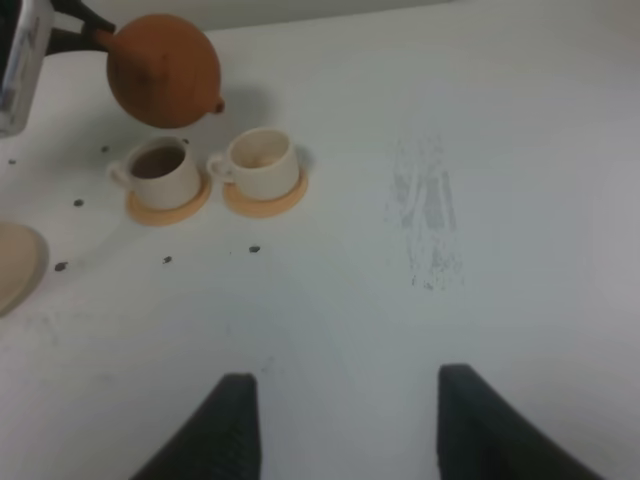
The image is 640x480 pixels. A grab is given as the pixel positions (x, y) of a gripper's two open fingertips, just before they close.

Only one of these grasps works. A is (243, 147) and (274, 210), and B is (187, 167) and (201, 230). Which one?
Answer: A

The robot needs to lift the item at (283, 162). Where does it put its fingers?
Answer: [[233, 199], [304, 157]]

